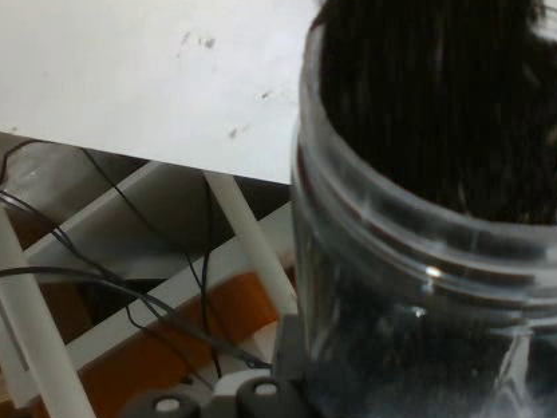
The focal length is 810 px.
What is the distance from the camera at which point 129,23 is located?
405 mm

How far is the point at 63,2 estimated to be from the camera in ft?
1.209

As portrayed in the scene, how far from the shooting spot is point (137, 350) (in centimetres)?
125.5

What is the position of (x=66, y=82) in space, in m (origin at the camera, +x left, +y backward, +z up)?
(0.108, -0.423, 0.064)

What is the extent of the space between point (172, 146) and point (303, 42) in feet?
0.370

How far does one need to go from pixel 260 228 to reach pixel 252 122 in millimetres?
613

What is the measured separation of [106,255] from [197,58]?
1.016 metres

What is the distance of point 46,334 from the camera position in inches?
32.11

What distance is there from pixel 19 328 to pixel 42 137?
1.346 feet

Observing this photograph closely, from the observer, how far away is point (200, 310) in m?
1.254

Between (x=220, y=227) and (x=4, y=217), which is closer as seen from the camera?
(x=4, y=217)

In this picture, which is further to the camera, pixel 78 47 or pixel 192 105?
pixel 192 105

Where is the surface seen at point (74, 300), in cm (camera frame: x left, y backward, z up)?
(42.0, -167.4, -19.0)

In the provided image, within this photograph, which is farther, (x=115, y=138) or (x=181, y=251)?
(x=181, y=251)

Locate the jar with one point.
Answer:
(498, 268)

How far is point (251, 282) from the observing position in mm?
1210

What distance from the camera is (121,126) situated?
490mm

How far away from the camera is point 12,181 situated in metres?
1.651
